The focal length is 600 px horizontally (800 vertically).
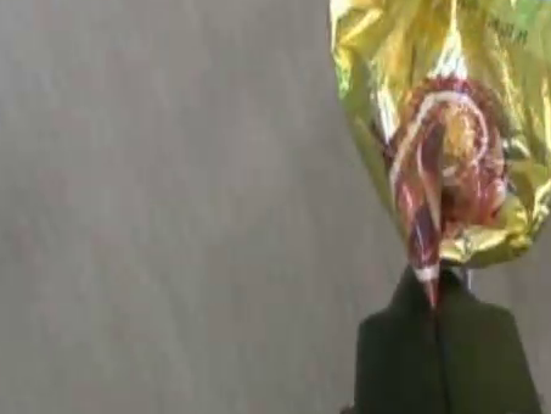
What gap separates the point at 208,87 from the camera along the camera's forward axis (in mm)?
246

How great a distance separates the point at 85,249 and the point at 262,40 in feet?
0.295

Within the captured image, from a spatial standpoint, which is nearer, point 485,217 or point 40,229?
point 485,217

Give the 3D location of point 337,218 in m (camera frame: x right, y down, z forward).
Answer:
(0.023, 0.003, 0.218)

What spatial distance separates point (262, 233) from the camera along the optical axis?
0.731 ft

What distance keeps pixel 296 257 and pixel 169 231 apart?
4.8 centimetres

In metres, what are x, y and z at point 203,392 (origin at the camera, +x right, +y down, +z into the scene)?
(-0.023, 0.047, 0.209)

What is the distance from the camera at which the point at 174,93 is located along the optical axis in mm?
248

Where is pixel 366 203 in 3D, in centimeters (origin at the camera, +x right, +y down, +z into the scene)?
(3.4, -0.1, 21.8)

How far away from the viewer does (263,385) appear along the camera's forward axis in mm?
206

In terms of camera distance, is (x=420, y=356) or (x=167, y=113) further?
(x=167, y=113)

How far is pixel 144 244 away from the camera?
231 mm

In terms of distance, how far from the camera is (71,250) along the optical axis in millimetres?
236

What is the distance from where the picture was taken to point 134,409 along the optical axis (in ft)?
0.697

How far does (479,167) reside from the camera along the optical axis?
0.407ft

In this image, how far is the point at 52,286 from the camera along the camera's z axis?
0.233m

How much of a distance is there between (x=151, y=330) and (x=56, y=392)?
35mm

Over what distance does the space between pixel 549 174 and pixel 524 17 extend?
1.02 inches

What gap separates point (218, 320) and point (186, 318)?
0.011 meters

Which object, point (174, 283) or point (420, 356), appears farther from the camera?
point (174, 283)
